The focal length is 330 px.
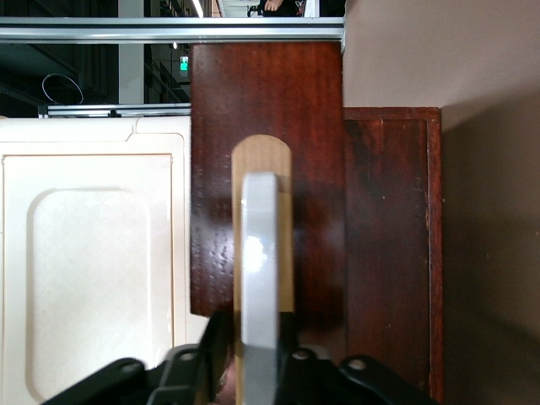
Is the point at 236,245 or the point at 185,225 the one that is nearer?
the point at 236,245

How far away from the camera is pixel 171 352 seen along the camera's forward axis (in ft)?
0.385

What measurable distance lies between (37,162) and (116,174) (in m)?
0.074

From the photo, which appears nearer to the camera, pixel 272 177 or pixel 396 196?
pixel 272 177

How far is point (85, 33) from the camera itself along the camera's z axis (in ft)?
2.856

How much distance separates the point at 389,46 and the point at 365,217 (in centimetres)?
25.6

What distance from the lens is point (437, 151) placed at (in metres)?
0.291

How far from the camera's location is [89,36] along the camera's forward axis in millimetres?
878

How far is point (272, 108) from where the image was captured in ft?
0.512

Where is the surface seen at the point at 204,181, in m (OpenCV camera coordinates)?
(-0.032, -0.012, 0.156)

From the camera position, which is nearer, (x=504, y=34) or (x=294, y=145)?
(x=294, y=145)

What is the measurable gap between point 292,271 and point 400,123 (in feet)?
0.674

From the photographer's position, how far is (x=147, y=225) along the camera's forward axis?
0.300 metres

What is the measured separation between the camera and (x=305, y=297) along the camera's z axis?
0.519ft

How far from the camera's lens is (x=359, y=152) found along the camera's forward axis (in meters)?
0.293

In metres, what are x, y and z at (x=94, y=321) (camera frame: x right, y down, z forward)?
(-0.165, 0.107, 0.303)

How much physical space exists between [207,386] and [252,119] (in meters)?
0.114

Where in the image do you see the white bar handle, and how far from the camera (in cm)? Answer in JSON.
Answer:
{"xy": [257, 269], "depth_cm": 12.8}
